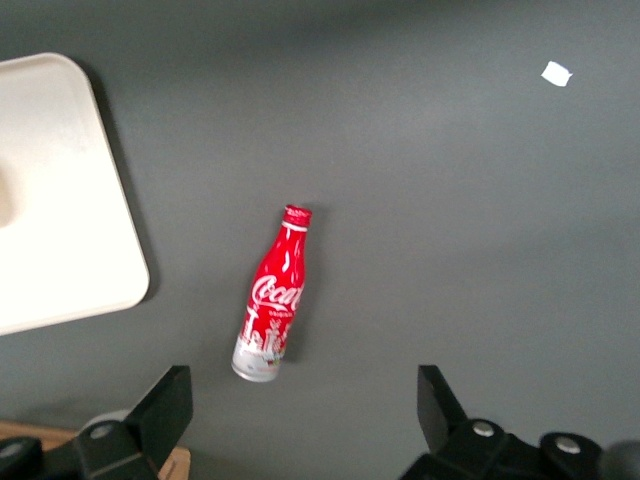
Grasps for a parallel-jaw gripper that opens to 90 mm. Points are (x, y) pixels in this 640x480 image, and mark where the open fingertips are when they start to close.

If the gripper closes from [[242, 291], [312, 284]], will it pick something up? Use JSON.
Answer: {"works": true}

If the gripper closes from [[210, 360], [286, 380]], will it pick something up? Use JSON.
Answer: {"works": false, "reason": "slips"}

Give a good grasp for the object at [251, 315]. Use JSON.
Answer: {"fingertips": [[244, 281], [309, 299]]}

